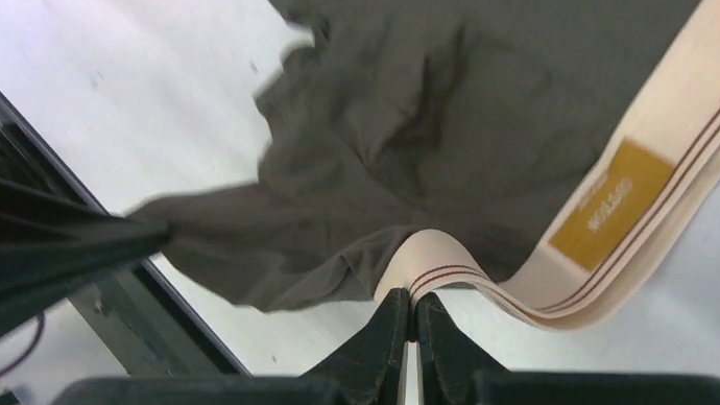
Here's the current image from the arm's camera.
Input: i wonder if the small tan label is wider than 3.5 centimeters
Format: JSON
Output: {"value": false}
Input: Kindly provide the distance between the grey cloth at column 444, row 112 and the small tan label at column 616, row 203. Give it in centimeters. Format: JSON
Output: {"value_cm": 9.2}
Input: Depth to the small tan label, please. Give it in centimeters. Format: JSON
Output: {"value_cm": 19.0}
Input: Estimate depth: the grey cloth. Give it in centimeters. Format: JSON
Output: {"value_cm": 22.3}
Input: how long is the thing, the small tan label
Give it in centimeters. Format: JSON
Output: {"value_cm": 5.4}
